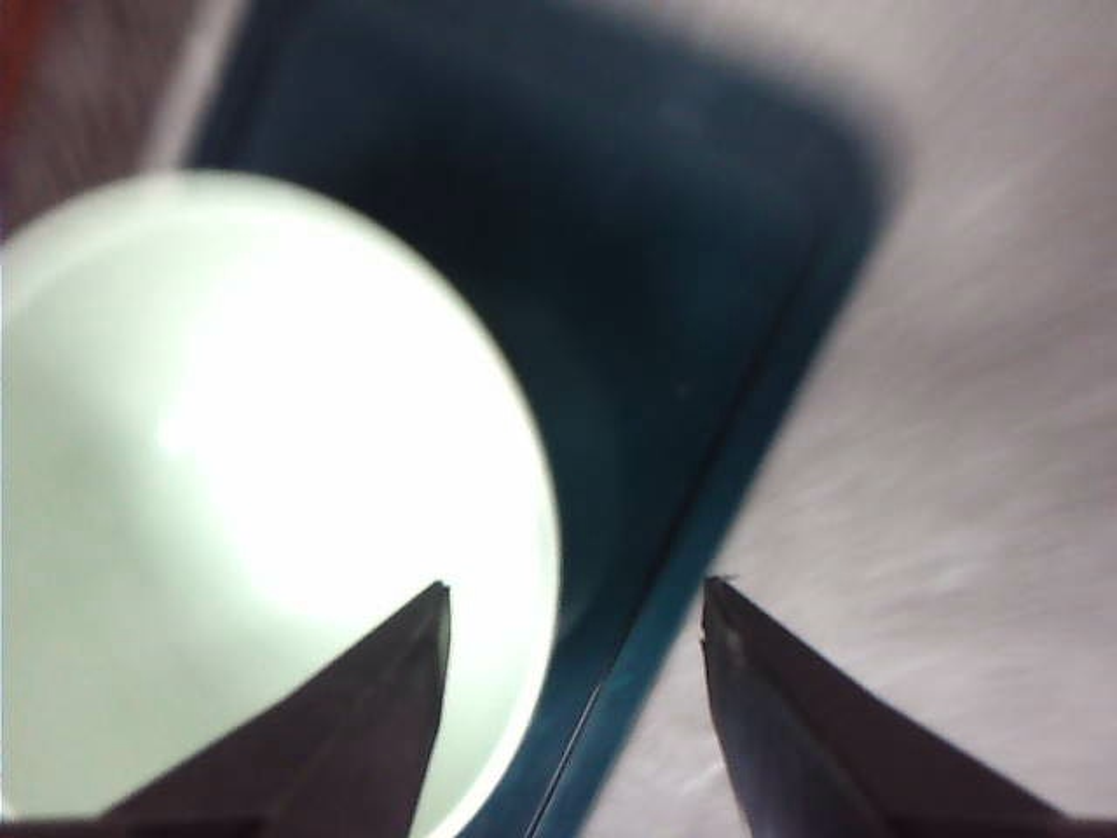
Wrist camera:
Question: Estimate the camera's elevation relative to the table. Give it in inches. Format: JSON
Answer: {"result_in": 7.7}

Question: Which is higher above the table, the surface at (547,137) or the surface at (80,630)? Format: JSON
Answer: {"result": "surface at (80,630)"}

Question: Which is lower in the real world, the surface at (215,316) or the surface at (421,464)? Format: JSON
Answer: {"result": "surface at (421,464)"}

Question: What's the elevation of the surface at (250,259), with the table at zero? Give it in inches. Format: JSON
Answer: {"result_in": 2.0}

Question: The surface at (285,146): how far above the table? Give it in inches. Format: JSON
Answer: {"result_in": 0.0}

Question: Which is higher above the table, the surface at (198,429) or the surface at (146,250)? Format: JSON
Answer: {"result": "surface at (146,250)"}

